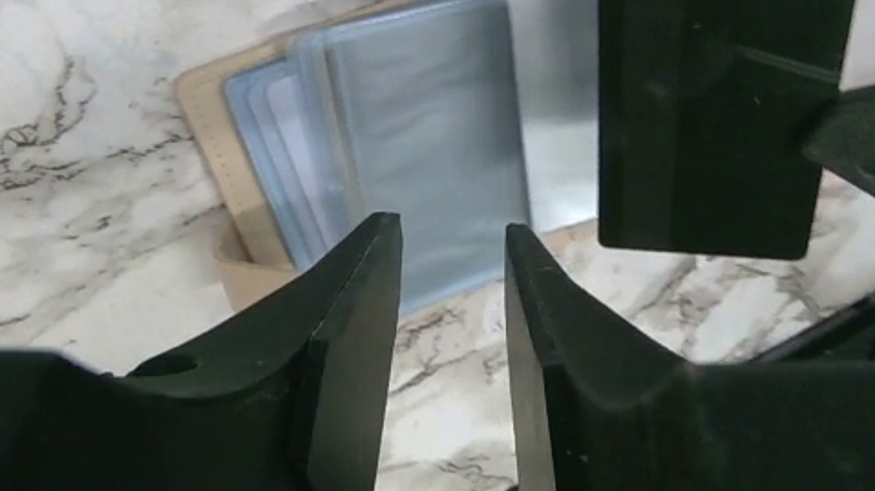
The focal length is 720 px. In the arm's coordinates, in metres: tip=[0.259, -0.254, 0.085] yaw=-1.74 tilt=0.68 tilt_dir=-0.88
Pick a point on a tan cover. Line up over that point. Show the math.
Tan cover: at (254, 261)
Spot straight below the gripper: (351, 148)
Offset right in the image ≈ -0.028 m
Offset up in the image ≈ -0.032 m
Image right, in the arm's axes = (cos(yaw), sin(yaw)) = (cos(-1.74), sin(-1.74)) = (-0.168, -0.986)
Image up, in the arm's axes = (-sin(yaw), cos(yaw)) = (0.986, -0.168)
Move = offset right × image right + offset up × image up = -0.028 × (-0.168, -0.986) + (-0.032) × (0.986, -0.168) = (-0.027, 0.033) m
New position = tip + move = (0.259, -0.254) + (-0.027, 0.033) = (0.232, -0.221) m
Length of the move = √((-0.027)² + 0.033²) = 0.043 m
Lined up before moving (within 0.02 m)? 0.043 ≥ 0.02, so no
